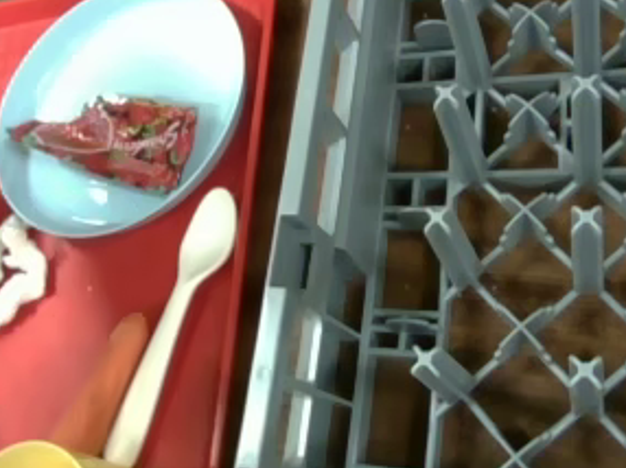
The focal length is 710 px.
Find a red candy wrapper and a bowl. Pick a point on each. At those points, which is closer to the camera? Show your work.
Red candy wrapper: at (130, 138), depth ≈ 42.7 cm
Bowl: at (145, 42), depth ≈ 47.2 cm
Compare the depths: 42.7 < 47.2
Closer to the camera: red candy wrapper
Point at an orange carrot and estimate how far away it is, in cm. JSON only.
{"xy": [86, 423], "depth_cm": 36.5}
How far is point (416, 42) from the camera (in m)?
0.388
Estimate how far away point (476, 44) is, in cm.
33.1
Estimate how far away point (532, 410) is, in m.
0.312
